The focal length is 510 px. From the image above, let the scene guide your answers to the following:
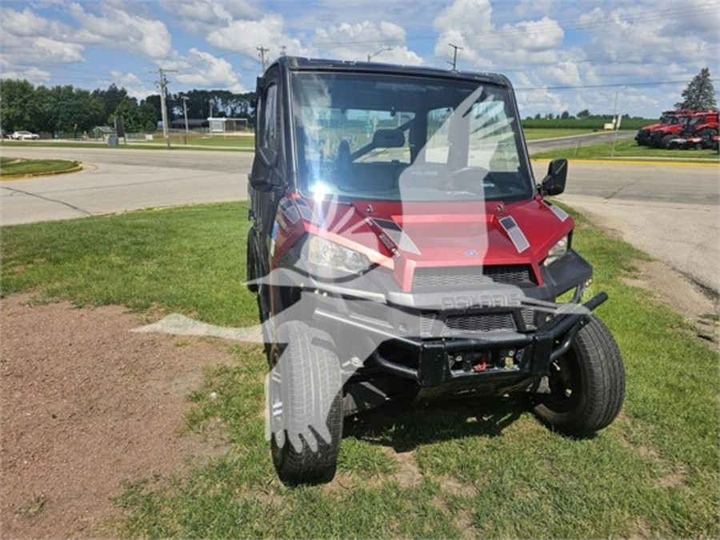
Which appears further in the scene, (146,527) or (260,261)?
(260,261)

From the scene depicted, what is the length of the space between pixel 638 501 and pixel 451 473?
98 cm

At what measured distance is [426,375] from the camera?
244cm

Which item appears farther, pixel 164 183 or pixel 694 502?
pixel 164 183

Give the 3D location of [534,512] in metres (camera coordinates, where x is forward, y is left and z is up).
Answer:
(2.62, -0.89, -1.24)

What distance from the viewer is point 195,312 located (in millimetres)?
5293

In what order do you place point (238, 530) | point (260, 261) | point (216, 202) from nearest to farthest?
point (238, 530) < point (260, 261) < point (216, 202)

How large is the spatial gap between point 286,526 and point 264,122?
3221 millimetres

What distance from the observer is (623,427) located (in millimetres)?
3355

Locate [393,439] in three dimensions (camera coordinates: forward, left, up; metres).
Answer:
(3.23, -0.21, -1.07)

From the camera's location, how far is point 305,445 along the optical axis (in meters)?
2.59

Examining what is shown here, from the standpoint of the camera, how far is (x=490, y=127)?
3.64 m

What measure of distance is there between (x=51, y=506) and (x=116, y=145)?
5119 cm

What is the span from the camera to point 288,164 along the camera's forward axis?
10.2 feet

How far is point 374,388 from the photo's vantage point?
2.81 meters

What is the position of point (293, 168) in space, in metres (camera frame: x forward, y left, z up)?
(3.07, 0.40, 0.61)

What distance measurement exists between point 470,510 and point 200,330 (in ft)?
10.2

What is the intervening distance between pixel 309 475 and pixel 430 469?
2.35ft

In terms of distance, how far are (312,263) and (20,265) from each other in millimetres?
5949

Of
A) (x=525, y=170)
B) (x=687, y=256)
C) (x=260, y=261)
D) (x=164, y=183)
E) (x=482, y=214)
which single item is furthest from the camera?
(x=164, y=183)

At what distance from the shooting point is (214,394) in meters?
3.69

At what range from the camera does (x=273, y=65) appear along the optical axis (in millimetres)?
3746
